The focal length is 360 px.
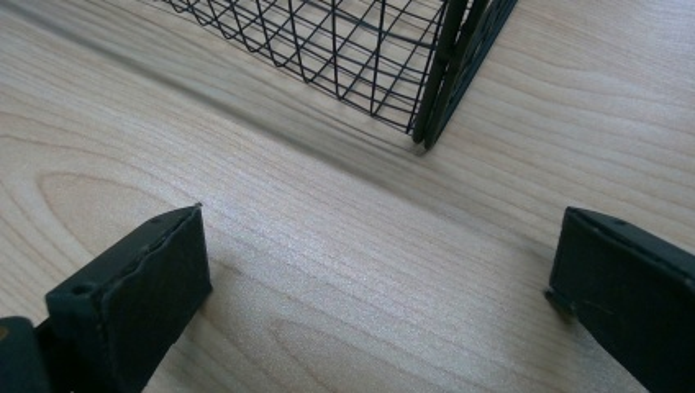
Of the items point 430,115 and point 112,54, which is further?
point 112,54

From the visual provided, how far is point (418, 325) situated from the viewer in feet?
0.328

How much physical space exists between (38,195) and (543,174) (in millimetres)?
171

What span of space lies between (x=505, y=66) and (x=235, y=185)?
0.118 meters

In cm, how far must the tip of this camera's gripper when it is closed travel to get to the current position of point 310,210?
2.1

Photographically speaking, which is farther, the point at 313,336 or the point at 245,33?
the point at 245,33

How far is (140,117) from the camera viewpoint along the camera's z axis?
132mm

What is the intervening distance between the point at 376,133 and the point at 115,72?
108mm

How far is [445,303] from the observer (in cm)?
10.3

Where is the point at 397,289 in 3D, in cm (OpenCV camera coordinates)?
(1.5, 2.7, 10.5)

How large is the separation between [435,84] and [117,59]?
0.430 feet

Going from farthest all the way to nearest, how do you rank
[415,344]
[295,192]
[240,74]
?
1. [240,74]
2. [295,192]
3. [415,344]

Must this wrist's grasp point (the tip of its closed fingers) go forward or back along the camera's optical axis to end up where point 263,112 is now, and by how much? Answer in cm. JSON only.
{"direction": "forward", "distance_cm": 2.2}

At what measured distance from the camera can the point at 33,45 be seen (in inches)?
5.87

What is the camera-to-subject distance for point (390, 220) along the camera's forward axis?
0.115 m

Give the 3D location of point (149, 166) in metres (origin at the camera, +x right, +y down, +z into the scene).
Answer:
(-0.068, -0.010, 0.123)

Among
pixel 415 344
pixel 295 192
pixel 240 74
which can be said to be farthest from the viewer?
pixel 240 74

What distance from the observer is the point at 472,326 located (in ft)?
0.327

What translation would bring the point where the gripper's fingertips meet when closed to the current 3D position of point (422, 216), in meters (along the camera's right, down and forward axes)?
(0.015, 0.000, 0.003)

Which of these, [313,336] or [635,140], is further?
[635,140]

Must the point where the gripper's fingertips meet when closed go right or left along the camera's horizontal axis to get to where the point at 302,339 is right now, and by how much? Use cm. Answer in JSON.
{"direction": "left", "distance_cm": 2.1}

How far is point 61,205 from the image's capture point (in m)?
0.116

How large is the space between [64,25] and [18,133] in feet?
0.192

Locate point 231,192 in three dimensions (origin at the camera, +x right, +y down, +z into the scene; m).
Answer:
(-0.038, -0.001, 0.118)

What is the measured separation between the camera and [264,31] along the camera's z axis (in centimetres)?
14.3

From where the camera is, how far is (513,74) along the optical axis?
0.474 ft

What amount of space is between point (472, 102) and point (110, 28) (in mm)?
157
